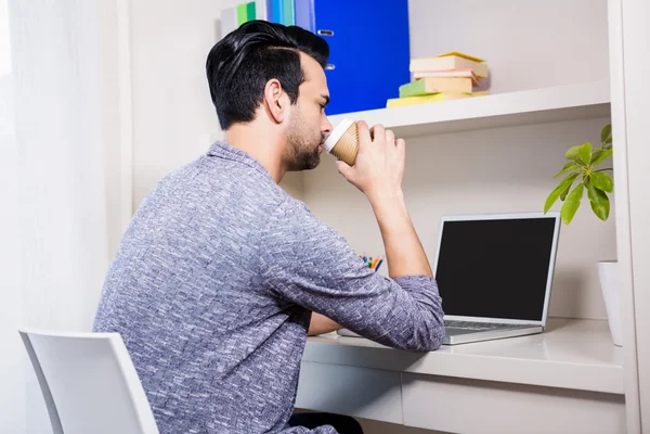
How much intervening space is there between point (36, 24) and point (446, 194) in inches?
43.1

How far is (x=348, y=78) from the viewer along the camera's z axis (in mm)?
1896

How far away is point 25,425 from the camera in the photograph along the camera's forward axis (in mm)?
1542

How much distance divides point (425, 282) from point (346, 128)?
0.35 meters

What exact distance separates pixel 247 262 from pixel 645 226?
609 millimetres

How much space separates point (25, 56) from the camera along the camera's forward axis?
5.15ft

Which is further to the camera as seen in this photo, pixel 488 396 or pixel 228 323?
pixel 488 396

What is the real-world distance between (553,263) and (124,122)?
1.09 meters

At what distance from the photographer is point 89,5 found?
5.66 feet

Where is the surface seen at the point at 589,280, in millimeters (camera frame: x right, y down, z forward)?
(641, 153, 1783)

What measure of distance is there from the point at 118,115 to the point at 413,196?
2.68ft

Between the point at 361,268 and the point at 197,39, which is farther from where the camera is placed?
the point at 197,39

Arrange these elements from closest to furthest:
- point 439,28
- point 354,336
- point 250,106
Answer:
point 250,106 < point 354,336 < point 439,28

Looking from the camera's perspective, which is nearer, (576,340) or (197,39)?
(576,340)

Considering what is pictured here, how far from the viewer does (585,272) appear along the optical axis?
1.79 metres

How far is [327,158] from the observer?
7.24 feet

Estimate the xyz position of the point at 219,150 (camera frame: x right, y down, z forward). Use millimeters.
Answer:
(-179, -113, 1251)

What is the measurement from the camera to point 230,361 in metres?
1.09

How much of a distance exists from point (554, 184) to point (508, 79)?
0.29 metres

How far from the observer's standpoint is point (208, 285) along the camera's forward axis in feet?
3.56

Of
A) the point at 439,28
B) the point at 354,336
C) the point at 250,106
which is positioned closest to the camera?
the point at 250,106

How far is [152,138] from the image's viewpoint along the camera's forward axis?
1933 mm

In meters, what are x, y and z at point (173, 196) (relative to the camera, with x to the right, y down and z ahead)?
(-0.24, -0.03, 1.16)
